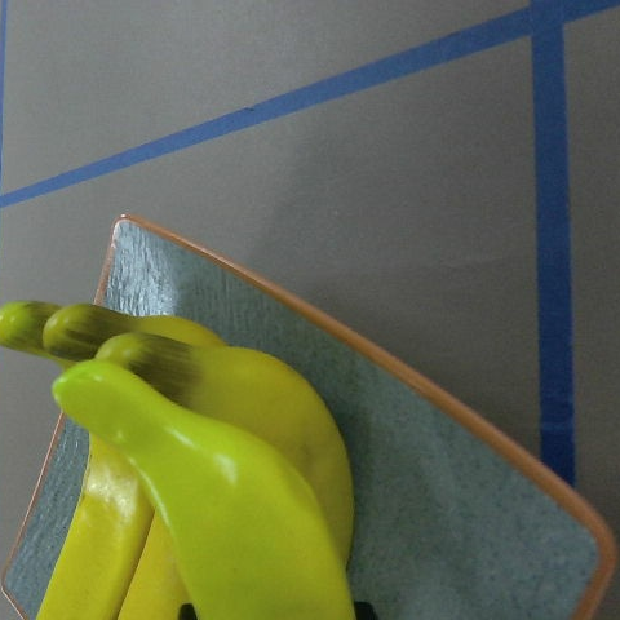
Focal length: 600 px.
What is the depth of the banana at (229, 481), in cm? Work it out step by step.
Actual span ~ 2.9 cm
Endpoints: (165, 524), (276, 450)
Span in the image = sqrt((276 - 165)**2 + (524 - 450)**2) = 133 px
Distance = focal length * actual span / span in the image = 600 * 2.9 / 133 = 13.1 cm
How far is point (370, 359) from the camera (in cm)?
17.7
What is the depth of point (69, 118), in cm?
41.0
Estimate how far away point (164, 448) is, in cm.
13.4
